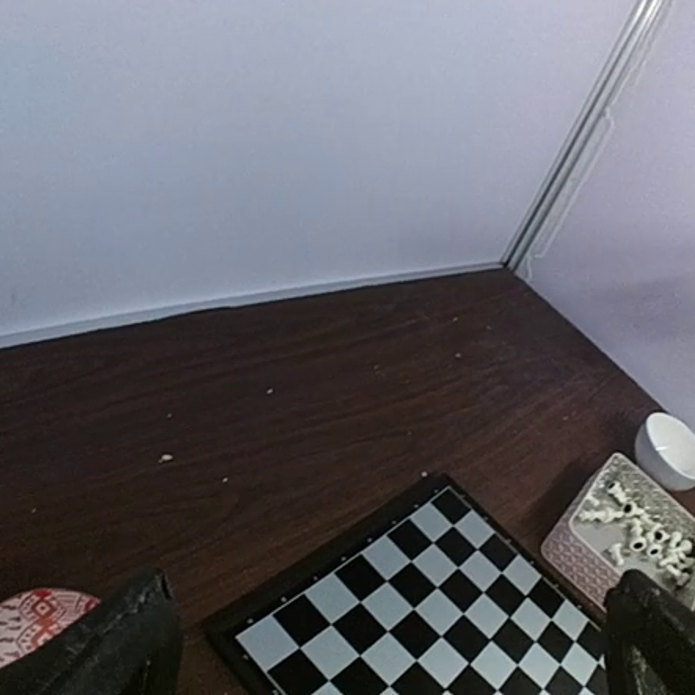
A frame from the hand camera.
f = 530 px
jaw tip to the black-and-pale checked board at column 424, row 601 distance ... 337 mm
the tray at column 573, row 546 left or right of hand ... right
viewer distance to the tray ... 459 mm
